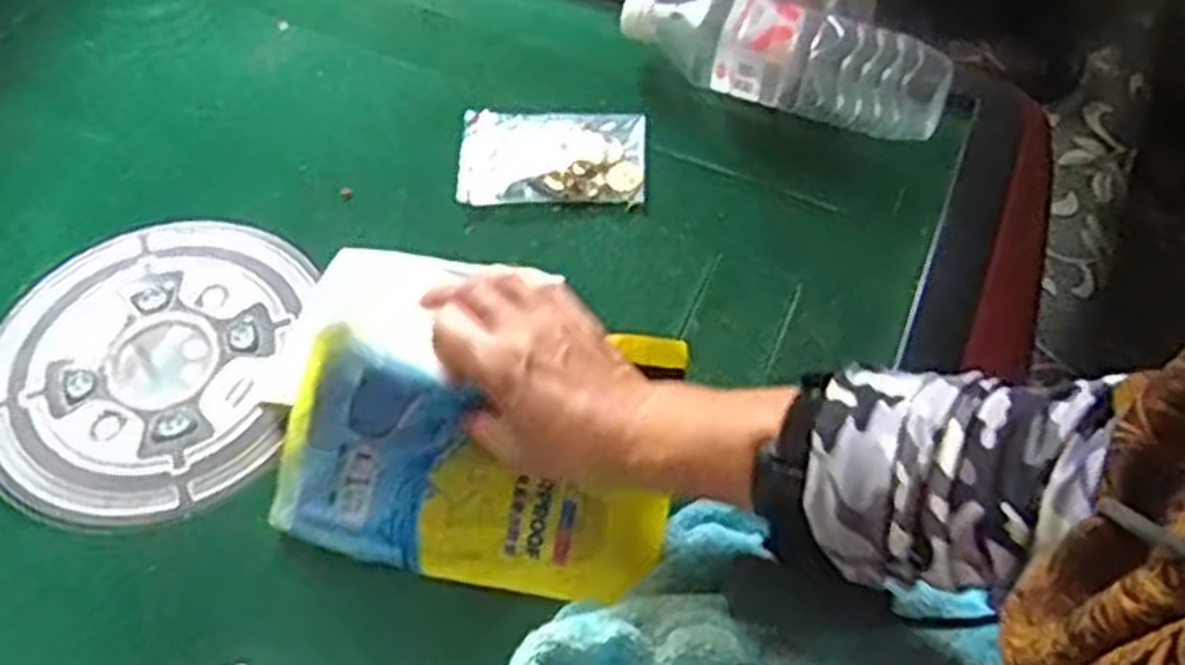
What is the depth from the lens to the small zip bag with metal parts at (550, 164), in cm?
70.5
